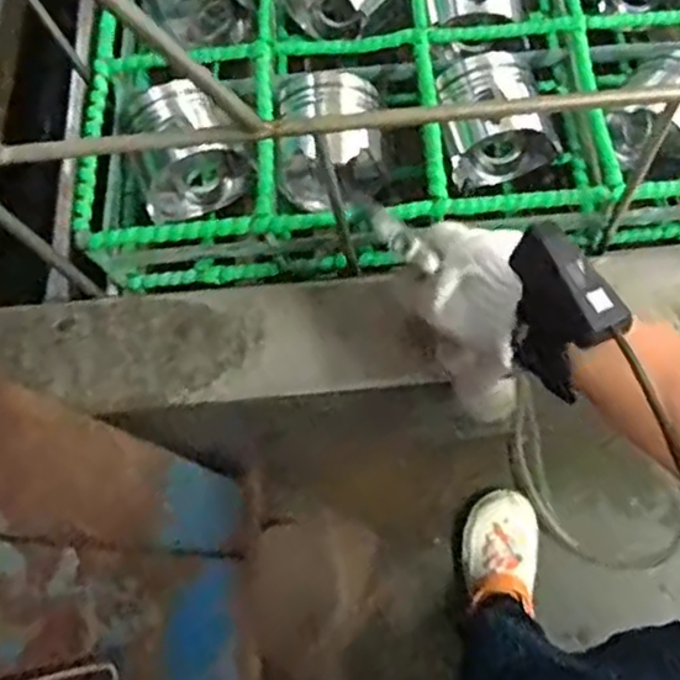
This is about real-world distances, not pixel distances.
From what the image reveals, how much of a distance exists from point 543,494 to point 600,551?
0.113 meters

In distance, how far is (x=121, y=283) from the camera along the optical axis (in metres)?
0.682

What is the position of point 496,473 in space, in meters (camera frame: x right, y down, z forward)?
(0.240, 0.189, 1.257)

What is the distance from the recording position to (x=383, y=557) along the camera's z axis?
4.269 ft

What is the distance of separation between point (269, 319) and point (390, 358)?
103mm

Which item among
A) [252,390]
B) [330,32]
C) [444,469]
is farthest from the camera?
[444,469]

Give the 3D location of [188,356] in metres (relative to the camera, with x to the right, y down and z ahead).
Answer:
(-0.110, 0.007, 0.628)

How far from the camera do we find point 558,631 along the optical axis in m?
1.266

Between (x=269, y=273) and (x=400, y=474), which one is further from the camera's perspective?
(x=400, y=474)

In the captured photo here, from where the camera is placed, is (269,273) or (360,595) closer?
(269,273)

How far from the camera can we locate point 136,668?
650 millimetres

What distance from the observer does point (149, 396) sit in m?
0.632

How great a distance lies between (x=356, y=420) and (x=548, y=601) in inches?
15.04

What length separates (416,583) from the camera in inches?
51.01

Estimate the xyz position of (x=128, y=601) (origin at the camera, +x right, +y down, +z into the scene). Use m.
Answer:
(-0.141, 0.170, 0.623)

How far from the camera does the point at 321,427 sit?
4.246 feet

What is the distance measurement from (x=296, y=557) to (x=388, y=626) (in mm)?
165

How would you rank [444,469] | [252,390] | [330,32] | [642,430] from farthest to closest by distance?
[444,469] → [330,32] → [252,390] → [642,430]

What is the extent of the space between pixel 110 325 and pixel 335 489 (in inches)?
28.28

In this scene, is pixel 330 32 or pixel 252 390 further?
pixel 330 32

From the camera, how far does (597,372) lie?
420mm

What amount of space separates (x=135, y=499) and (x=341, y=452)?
0.671 metres

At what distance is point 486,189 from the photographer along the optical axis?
2.190 feet
